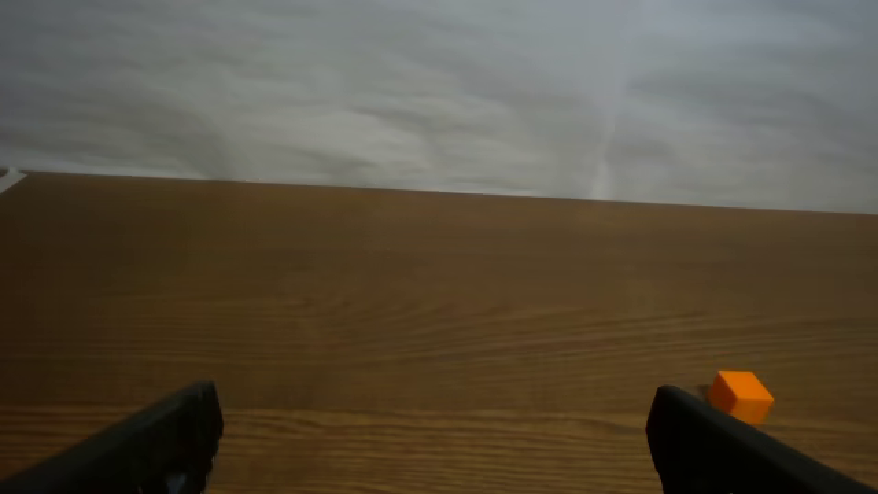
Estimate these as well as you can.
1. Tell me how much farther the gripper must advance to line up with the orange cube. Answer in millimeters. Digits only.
168
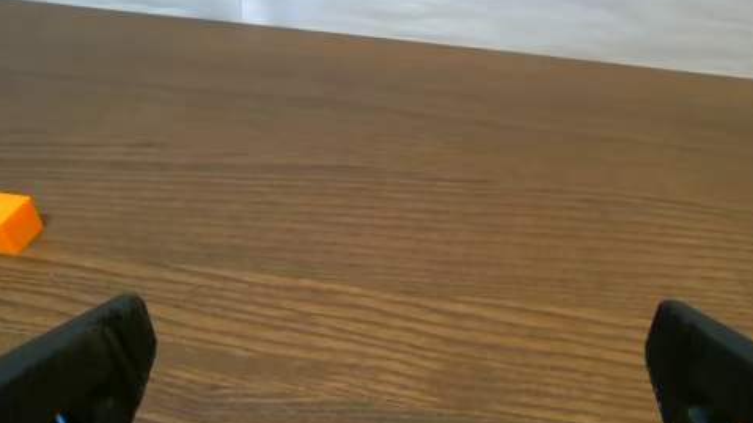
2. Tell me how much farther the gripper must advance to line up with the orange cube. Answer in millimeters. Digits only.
172
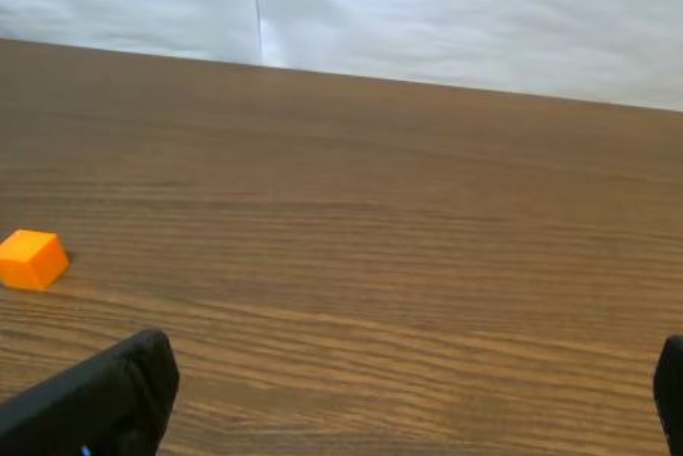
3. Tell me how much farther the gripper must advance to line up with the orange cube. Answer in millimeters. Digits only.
172
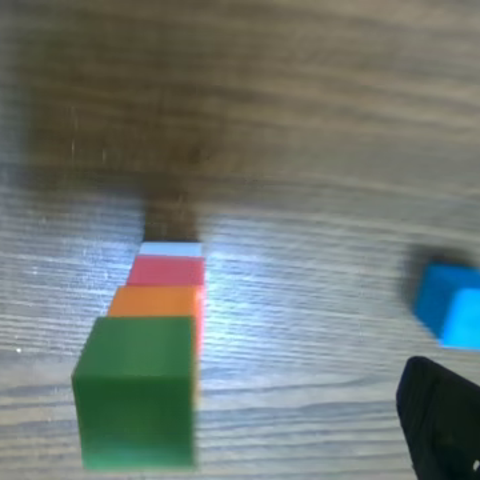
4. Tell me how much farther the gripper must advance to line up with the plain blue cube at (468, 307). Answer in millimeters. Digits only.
67
